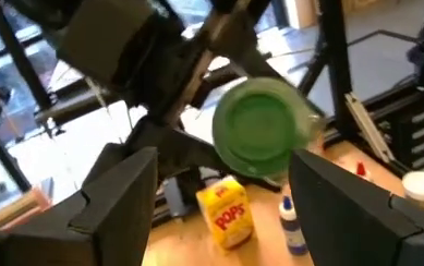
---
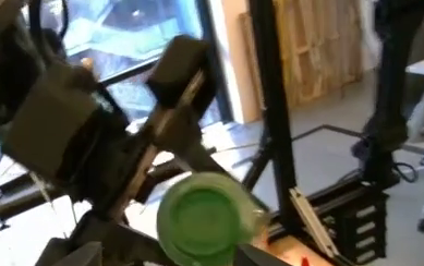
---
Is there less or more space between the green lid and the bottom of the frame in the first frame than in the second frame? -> More.
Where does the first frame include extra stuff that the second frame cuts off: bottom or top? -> Bottom.
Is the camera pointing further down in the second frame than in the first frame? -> No.
